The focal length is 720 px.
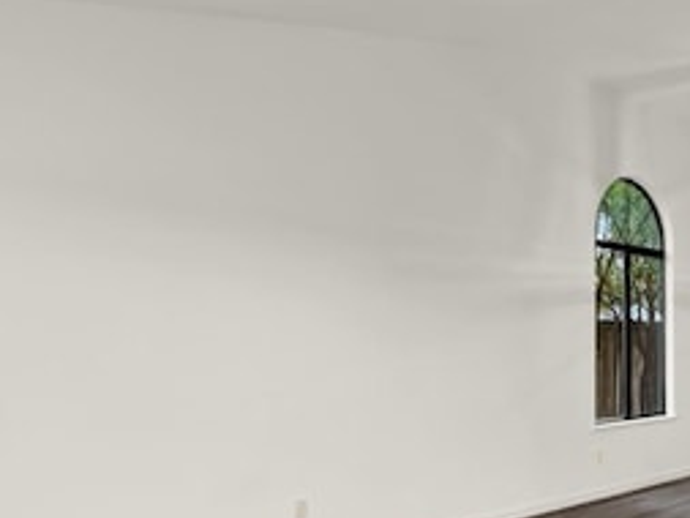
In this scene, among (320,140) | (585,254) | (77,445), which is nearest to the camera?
(77,445)

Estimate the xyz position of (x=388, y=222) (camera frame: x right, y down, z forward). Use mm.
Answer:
(314, -210, 4630)

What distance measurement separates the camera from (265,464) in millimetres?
4055

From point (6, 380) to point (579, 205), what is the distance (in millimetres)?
4085

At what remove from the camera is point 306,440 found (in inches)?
165

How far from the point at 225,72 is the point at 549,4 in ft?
6.06

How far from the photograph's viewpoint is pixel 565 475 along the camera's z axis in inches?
205

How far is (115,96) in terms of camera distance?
3.96 m

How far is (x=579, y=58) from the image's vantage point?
16.8ft

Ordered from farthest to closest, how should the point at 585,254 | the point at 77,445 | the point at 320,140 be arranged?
the point at 585,254 > the point at 320,140 > the point at 77,445

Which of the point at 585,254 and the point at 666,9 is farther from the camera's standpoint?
the point at 585,254

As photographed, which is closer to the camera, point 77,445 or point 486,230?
point 77,445

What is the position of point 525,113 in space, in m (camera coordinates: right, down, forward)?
(1.38, -1.07, 5.37)

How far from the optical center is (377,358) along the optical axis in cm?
447

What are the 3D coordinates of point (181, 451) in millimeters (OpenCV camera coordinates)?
(-815, 1023, 3868)

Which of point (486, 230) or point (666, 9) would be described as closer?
point (666, 9)

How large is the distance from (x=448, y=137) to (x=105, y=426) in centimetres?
279

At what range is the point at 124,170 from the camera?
393 centimetres

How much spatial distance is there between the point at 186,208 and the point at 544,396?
287 centimetres

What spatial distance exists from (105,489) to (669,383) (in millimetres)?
4845

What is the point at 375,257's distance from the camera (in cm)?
454

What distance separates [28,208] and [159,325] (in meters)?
0.78

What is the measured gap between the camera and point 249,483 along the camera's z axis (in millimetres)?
4002
